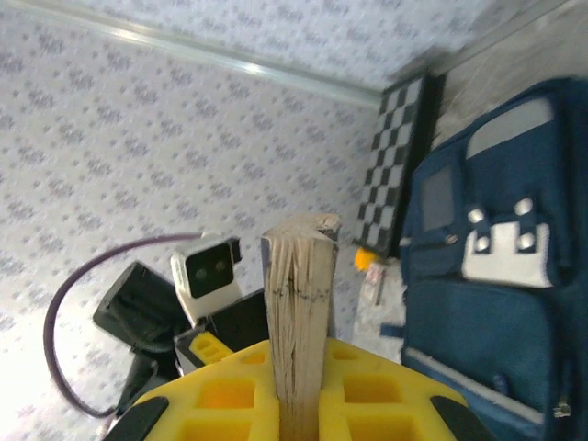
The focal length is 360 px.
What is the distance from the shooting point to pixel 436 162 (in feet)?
1.667

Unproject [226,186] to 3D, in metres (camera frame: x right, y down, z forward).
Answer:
(-0.156, -0.079, 0.815)

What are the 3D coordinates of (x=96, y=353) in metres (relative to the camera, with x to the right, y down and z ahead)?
(-0.424, 0.283, 0.760)

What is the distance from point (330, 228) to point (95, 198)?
2.637 feet

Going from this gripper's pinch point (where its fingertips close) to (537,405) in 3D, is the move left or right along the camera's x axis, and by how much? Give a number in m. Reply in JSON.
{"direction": "right", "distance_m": 0.204}

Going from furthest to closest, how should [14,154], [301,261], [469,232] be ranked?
[14,154] > [469,232] > [301,261]

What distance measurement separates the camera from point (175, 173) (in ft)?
2.591

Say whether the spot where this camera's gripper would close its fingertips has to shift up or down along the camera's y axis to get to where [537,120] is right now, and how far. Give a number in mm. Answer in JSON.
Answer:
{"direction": "up", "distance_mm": 131}

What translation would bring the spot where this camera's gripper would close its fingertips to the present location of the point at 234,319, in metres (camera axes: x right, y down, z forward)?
(-0.052, 0.047, 0.206)

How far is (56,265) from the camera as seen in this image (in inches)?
29.14

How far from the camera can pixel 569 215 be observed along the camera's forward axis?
30.9 cm

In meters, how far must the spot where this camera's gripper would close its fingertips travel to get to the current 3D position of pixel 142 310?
0.293

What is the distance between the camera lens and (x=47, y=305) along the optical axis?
29.02 inches

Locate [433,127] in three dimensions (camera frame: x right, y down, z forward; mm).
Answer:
(251, -171, 650)

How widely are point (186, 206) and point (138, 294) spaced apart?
1.570 ft

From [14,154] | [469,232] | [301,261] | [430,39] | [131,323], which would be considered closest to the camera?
[301,261]

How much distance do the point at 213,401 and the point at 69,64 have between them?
2.887 ft

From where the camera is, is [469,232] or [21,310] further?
[21,310]

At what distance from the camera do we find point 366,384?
0.072 m

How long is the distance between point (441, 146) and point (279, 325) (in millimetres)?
509

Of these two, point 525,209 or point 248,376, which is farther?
point 525,209

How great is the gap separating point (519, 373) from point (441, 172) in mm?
270

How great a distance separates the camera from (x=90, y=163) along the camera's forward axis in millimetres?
751

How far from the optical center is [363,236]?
0.781 metres

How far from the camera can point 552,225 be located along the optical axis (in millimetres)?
316

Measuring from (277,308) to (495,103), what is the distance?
564 millimetres

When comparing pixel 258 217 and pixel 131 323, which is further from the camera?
pixel 258 217
